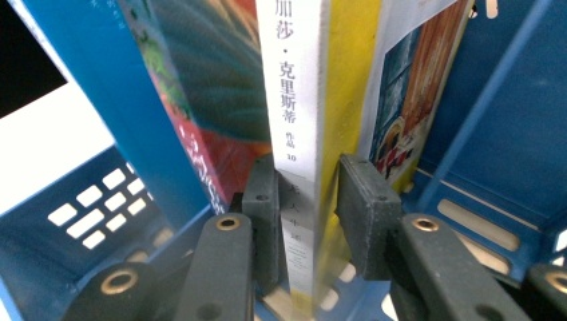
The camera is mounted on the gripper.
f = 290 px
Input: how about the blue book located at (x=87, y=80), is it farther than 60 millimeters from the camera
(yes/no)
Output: Yes.
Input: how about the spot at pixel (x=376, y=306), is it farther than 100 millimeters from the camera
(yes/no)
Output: Yes.
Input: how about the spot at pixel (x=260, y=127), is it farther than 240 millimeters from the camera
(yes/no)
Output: No.
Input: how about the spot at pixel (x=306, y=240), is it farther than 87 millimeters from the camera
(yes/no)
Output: Yes.
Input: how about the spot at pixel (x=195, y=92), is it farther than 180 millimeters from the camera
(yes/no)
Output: No.
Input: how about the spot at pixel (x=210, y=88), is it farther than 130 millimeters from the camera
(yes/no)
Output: No.
